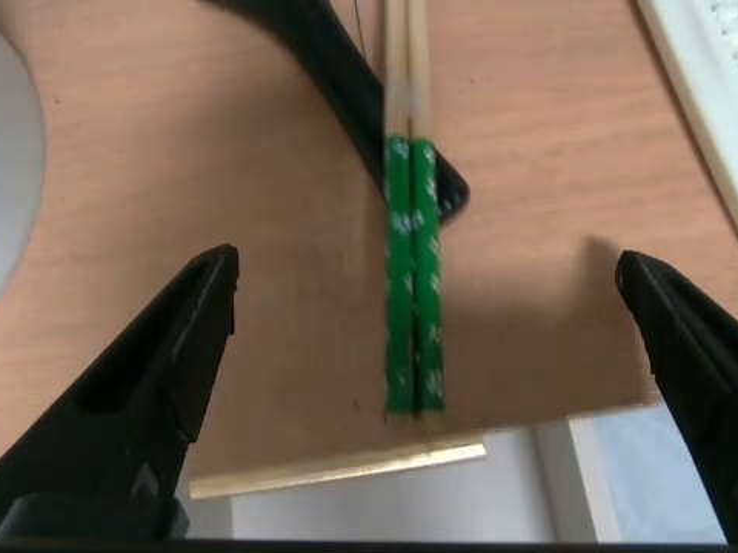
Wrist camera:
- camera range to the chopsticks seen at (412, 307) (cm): 13
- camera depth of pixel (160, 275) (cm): 15
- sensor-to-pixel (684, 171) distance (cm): 15
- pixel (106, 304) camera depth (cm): 15
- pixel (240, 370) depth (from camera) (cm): 14
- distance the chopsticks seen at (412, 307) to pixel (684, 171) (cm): 10
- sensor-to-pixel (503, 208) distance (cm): 15
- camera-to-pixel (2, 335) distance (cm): 15
